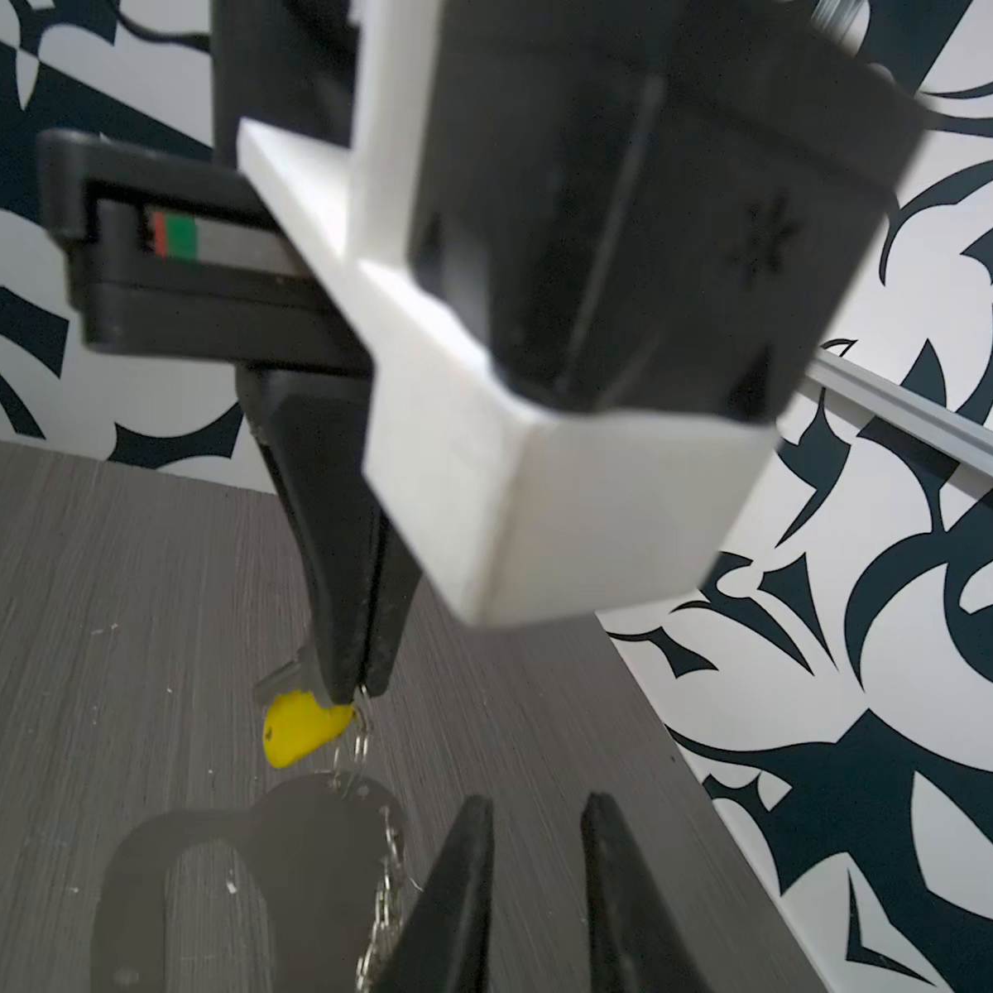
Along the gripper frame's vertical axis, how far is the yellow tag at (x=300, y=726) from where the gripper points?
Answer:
down by 35 millimeters
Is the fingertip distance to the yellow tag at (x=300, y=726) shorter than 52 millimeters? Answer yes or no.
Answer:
no
